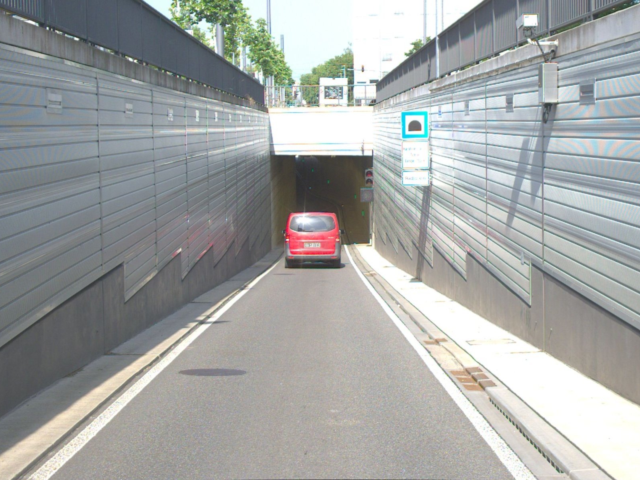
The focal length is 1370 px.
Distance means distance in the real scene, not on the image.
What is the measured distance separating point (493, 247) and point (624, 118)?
9506mm

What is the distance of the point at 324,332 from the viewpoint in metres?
18.9

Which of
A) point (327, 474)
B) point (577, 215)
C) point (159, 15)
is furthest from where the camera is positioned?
point (159, 15)

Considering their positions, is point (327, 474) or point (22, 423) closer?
point (327, 474)

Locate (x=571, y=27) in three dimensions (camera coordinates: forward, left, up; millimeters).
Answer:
(14959, -2744, 2314)

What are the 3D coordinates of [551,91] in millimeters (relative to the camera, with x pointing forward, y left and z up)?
(14066, -2379, 1512)

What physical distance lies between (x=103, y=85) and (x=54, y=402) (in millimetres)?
4347

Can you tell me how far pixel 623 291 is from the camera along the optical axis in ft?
37.9

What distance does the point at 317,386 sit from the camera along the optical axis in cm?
1276

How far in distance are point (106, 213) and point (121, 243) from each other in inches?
38.8

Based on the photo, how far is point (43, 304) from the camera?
11429mm

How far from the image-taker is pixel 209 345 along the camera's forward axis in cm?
1694

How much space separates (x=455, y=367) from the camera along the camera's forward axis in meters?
14.5

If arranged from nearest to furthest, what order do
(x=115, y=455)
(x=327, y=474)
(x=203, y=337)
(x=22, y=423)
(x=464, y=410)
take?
(x=327, y=474) → (x=115, y=455) → (x=22, y=423) → (x=464, y=410) → (x=203, y=337)

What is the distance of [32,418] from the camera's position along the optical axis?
10480 mm

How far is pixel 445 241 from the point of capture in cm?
2974

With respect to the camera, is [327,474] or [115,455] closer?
[327,474]

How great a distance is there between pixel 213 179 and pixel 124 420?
1744 centimetres

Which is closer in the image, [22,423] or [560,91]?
[22,423]

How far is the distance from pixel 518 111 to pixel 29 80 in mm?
8496

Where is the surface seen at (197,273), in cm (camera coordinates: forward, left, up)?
(2416, 216, -59)

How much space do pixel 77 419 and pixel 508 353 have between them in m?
6.38

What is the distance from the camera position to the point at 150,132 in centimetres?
1823
